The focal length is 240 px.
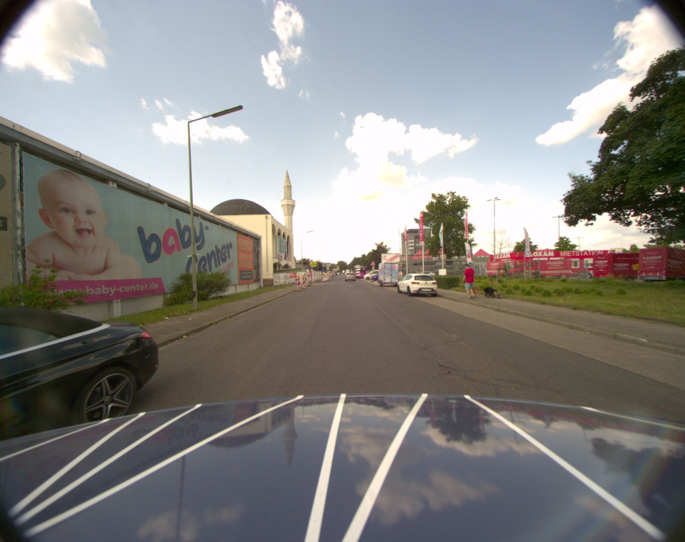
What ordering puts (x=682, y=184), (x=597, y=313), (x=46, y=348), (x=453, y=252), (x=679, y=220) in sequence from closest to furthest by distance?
(x=46, y=348) → (x=597, y=313) → (x=682, y=184) → (x=679, y=220) → (x=453, y=252)

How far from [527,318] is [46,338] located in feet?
35.9

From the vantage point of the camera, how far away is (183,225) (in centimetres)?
1820

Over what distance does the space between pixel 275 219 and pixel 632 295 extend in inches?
1706

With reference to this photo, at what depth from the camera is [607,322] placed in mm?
7245

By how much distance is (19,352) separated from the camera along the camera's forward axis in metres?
2.04

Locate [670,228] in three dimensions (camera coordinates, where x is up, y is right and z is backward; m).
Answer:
(2.23, 16.22, -11.93)

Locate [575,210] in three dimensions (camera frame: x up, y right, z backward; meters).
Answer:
(3.40, 12.44, -12.92)

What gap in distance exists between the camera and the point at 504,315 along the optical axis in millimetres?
9088

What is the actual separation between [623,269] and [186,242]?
110ft

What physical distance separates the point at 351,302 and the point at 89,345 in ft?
36.3

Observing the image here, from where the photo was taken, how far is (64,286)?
10371 millimetres

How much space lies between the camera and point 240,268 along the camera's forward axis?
28434 millimetres

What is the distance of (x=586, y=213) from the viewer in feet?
44.8

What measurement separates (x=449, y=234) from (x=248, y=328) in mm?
67340

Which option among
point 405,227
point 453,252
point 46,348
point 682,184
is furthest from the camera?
point 453,252

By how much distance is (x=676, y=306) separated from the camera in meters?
9.24

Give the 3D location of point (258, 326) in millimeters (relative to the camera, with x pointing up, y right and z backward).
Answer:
(-1749, -2863, -8016)

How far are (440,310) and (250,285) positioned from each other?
87.9 ft

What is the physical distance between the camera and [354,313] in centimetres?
979

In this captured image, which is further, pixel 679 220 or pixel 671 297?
pixel 679 220

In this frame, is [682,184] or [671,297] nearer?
[682,184]

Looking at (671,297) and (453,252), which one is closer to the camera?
(671,297)
